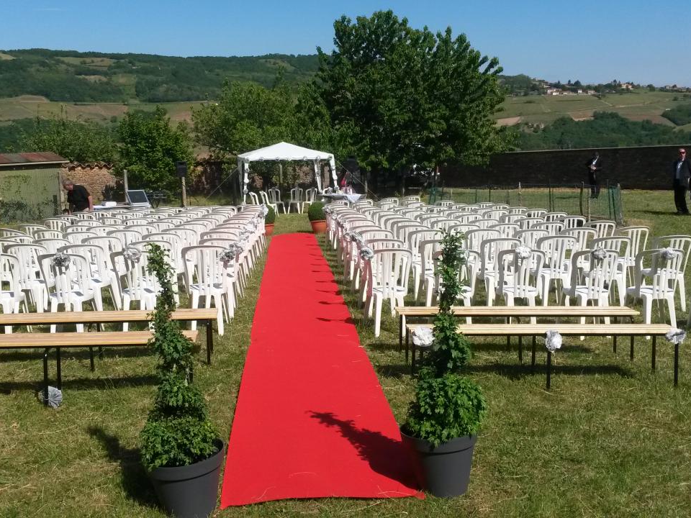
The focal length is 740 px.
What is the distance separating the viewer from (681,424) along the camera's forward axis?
5106mm

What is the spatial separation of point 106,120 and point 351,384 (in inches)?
3002

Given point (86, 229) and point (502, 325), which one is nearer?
point (502, 325)

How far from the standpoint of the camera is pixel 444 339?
4.05m

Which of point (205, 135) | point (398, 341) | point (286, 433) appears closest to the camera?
point (286, 433)

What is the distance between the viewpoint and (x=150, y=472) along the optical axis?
12.4 ft

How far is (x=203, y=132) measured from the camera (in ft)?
122

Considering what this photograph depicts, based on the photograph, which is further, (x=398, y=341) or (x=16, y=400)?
(x=398, y=341)

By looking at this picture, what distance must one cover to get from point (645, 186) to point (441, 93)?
8.47 m

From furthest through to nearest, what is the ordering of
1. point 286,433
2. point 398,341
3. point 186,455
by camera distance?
1. point 398,341
2. point 286,433
3. point 186,455

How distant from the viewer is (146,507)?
13.1ft

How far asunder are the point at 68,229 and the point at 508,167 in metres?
26.1

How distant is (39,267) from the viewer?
8.06 m

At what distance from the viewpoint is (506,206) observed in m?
13.8

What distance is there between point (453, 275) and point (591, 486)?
1.42 metres

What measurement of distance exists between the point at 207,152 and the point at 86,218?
2821 cm

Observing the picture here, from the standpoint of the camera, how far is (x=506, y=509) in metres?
3.94

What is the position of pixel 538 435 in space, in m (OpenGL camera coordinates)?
(1.27, -1.17, -4.92)

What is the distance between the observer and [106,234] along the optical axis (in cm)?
957

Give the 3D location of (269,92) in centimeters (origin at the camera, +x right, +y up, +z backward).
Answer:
(-397, 870, -3868)

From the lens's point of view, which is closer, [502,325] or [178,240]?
[502,325]

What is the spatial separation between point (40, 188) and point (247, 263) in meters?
10.9

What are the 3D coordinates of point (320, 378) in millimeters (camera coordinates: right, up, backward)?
(-203, -971, -6048)
